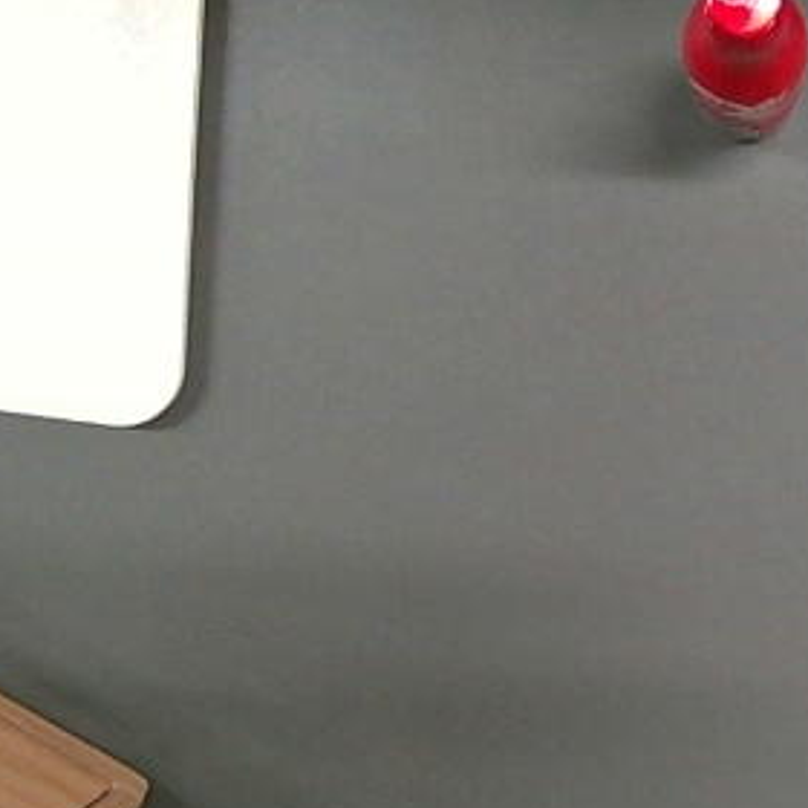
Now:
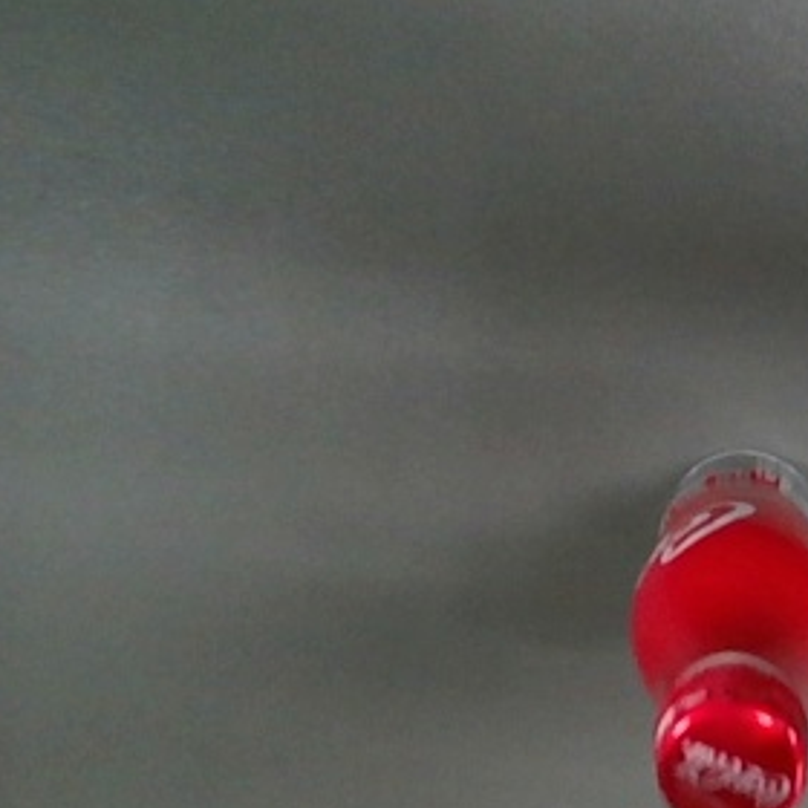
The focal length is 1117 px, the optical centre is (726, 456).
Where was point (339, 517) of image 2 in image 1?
[475, 86]
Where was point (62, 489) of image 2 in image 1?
[288, 71]
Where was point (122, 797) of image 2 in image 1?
[323, 294]
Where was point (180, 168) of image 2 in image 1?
out of view
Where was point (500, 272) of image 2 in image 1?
out of view
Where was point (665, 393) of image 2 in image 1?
out of view
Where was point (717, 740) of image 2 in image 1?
out of view
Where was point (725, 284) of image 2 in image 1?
out of view
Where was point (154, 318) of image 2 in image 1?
out of view
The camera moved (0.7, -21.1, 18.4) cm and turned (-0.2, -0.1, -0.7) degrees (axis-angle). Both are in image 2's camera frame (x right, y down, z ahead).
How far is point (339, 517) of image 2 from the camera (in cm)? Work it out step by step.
In image 1: (475, 86)
Lens distortion: small
Corrected for the turn = (475, 86) rotated by (0.2, 0.1, 0.7) degrees = (481, 79)
Parallax in y = 79 - 517 = -438 px
Pixels from centre = 79 - 456 = -377 px
Depth = (focal length × move down - pixels from centre × move ahead) / parallax = (1117 × (-21.1) - (-377) × 18.4) / (-438) = (-23568.7 - (-6936.8)) / (-438) = -16631.9 / (-438) = 38.0 cm
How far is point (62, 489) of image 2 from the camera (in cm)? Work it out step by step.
In image 1: (288, 71)
Lens distortion: too large to triangulate
Estimated depth ≈ 37.6 cm
